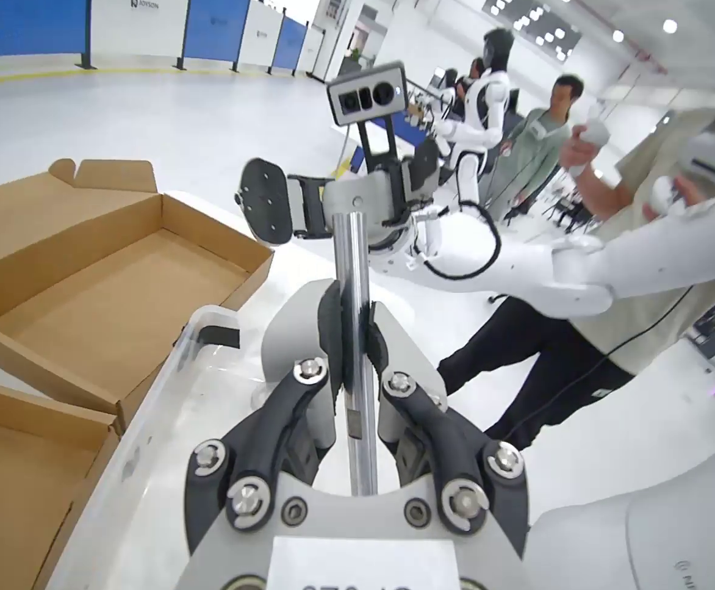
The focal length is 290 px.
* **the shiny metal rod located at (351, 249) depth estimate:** 12.3cm.
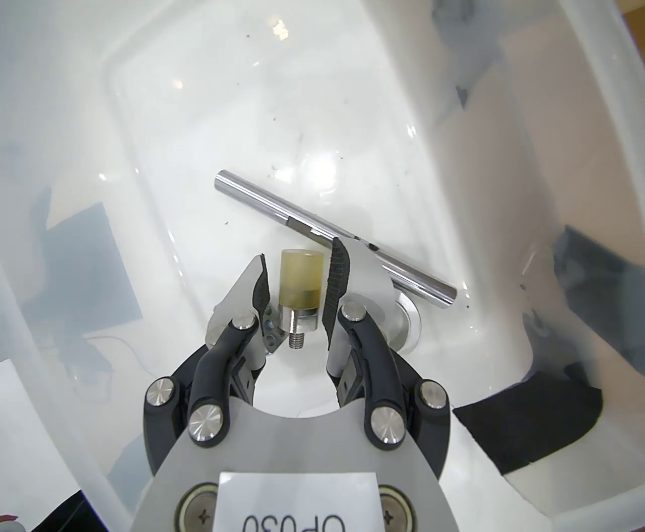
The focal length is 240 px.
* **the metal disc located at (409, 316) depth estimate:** 14.8cm.
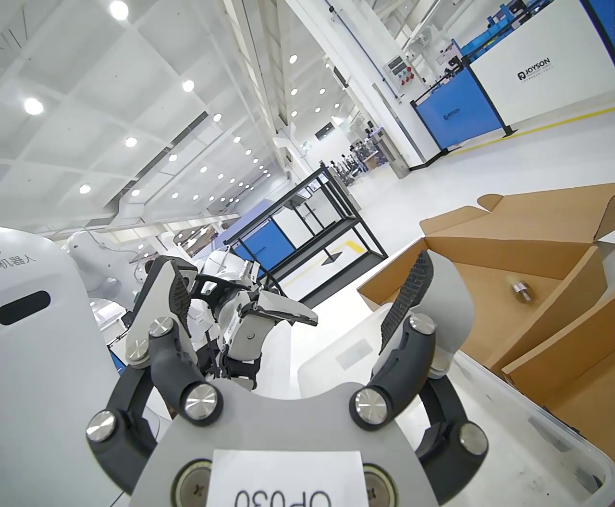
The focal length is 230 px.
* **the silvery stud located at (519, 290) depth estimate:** 33.1cm.
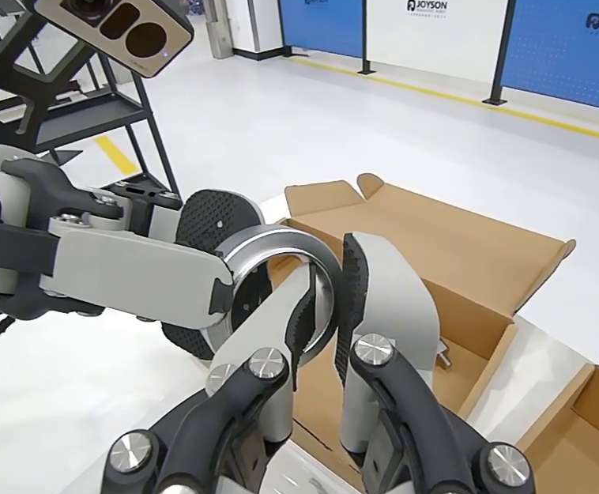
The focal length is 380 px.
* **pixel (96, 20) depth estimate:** 16.4cm.
